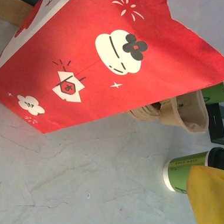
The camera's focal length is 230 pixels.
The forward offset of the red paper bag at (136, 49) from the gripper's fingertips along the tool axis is 85 millimeters.
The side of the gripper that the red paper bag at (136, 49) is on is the right.
